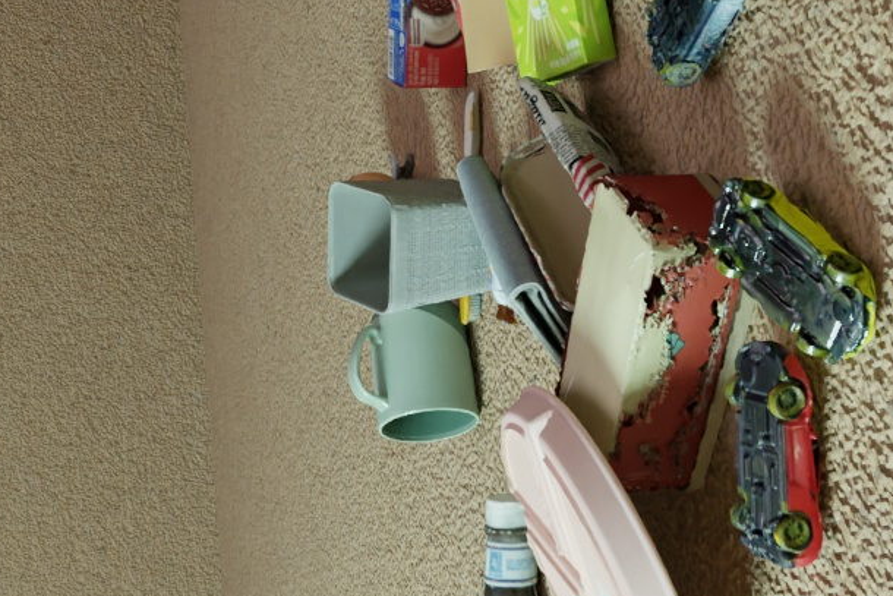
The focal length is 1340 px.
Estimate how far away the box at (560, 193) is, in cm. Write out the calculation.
Endpoints: (523, 78), (570, 309)
True size ≈ 14.4 cm
Apparent size = √((570 − 523)² + (309 − 78)²) = 236 px
Distance from the camera = focal length × true size ÷ apparent size = 1340 × 14.4 ÷ 236 = 81.8 cm
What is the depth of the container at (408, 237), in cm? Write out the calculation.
Endpoints: (327, 257), (487, 258)
True size ≈ 12.3 cm
Apparent size = √((487 − 327)² + (258 − 257)²) = 160 px
Distance from the camera = focal length × true size ÷ apparent size = 1340 × 12.3 ÷ 160 = 103.0 cm
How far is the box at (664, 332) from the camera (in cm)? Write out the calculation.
Endpoints: (689, 174), (630, 491)
True size ≈ 17.3 cm
Apparent size = √((689 − 630)² + (491 − 174)²) = 322 px
Distance from the camera = focal length × true size ÷ apparent size = 1340 × 17.3 ÷ 322 = 72.0 cm
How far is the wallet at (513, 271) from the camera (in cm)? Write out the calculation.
Endpoints: (458, 169), (563, 361)
True size ≈ 14.7 cm
Apparent size = √((563 − 458)² + (361 − 169)²) = 219 px
Distance from the camera = focal length × true size ÷ apparent size = 1340 × 14.7 ÷ 219 = 89.9 cm
